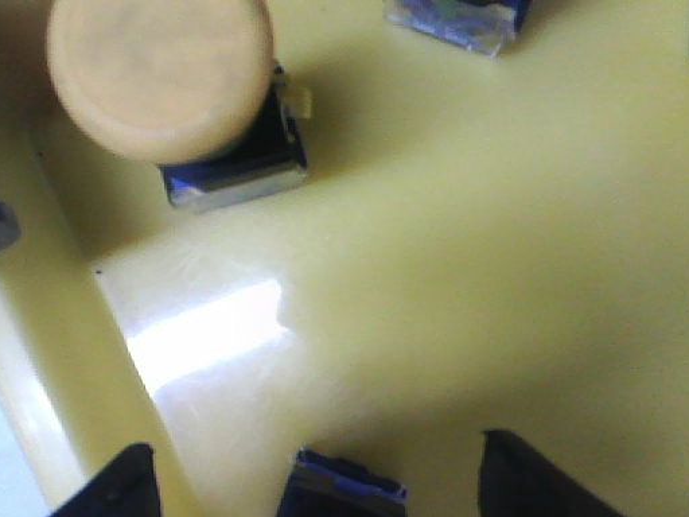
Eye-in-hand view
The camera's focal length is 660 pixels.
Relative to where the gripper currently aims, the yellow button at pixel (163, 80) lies 0.028 m left and 0.067 m up.
